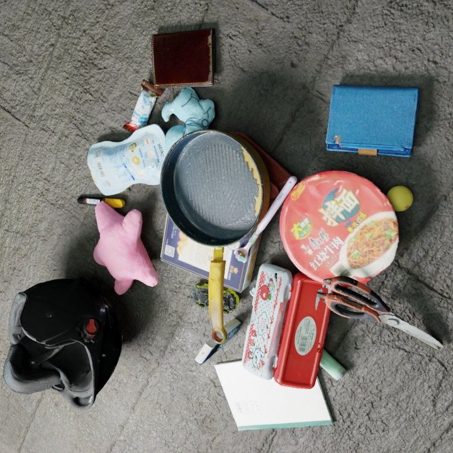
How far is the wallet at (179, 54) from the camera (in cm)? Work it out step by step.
Endpoints: (153, 57), (213, 57)
Real span ≈ 10.6 cm
Span in the image = 213 − 153 = 60 px
Focal length ≈ 580 px
Distance = focal length × real span ÷ span in the image = 580 × 10.6 ÷ 60 = 102.5 cm
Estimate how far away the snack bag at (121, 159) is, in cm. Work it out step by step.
Endpoints: (90, 174), (165, 149)
Real span ≈ 15.3 cm
Span in the image = √((165 − 90)² + (174 − 149)²) = 79 px
Distance = focal length × real span ÷ span in the image = 580 × 15.3 ÷ 79 = 112.3 cm
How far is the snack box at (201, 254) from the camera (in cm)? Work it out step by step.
Endpoints: (161, 244), (254, 266)
Real span ≈ 17.6 cm
Span in the image = √((254 − 161)² + (266 − 244)²) = 96 px
Distance = focal length × real span ÷ span in the image = 580 × 17.6 ÷ 96 = 106.3 cm
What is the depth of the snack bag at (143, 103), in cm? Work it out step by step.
Endpoints: (153, 84), (129, 132)
Real span ≈ 9.9 cm
Span in the image = √((153 − 129)² + (132 − 84)²) = 54 px
Distance = focal length × real span ÷ span in the image = 580 × 9.9 ÷ 54 = 106.3 cm
